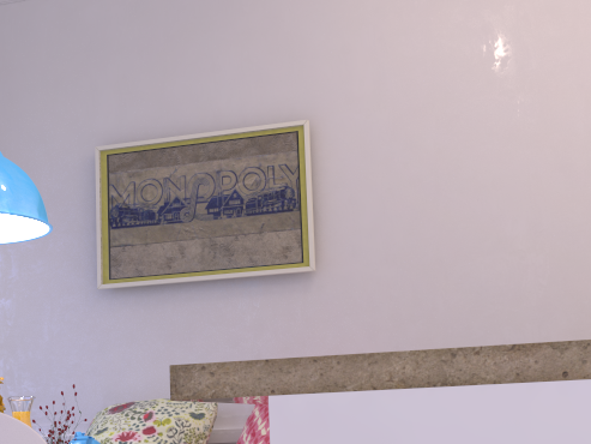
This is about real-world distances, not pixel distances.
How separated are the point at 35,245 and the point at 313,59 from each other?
1.49 metres

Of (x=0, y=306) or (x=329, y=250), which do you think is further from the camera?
(x=0, y=306)

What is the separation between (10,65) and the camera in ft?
16.3

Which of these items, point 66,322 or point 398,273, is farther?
point 66,322

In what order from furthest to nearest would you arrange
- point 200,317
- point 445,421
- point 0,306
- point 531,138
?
1. point 0,306
2. point 200,317
3. point 531,138
4. point 445,421

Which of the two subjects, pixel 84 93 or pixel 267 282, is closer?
pixel 267 282

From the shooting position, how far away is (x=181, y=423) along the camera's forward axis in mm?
4097

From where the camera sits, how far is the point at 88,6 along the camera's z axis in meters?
4.90

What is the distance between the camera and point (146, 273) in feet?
14.8

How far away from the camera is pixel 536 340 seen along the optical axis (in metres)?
4.05

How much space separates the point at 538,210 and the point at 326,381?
300 centimetres

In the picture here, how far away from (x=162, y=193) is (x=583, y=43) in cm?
182

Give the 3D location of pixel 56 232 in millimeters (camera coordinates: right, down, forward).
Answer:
(-1062, 47, 4741)

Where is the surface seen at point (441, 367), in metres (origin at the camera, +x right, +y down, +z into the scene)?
(0.17, 0.17, 1.25)

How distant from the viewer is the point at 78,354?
461 centimetres

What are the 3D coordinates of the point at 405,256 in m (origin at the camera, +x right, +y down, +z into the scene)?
(0.44, 0.14, 4.26)

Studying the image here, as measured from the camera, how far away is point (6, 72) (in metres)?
4.96

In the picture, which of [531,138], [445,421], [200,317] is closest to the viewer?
[445,421]

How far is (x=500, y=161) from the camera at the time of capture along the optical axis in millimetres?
4218

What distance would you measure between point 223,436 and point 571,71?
6.59ft

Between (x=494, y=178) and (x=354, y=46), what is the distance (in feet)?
2.69

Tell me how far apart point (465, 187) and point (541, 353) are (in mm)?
3059

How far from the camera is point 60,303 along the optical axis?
467 centimetres
